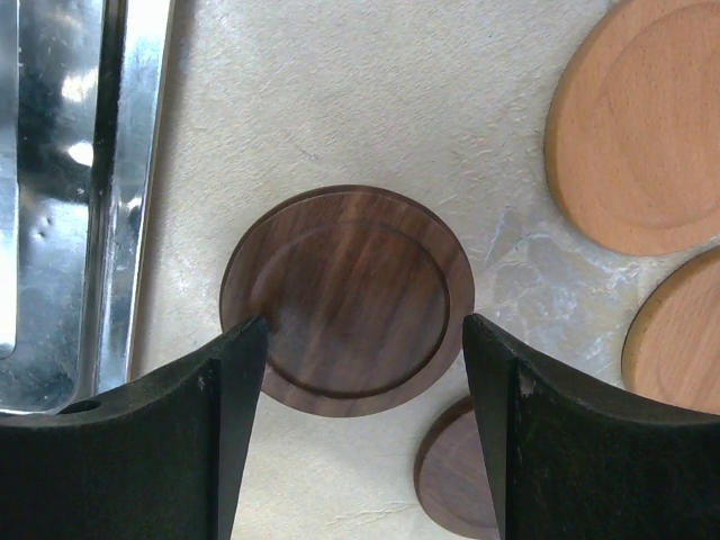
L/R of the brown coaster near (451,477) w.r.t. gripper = right
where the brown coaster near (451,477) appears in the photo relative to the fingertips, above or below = below
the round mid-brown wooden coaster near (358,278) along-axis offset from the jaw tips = 1.1 cm
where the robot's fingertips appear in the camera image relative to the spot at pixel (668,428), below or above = above
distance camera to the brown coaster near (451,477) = 19.3 cm
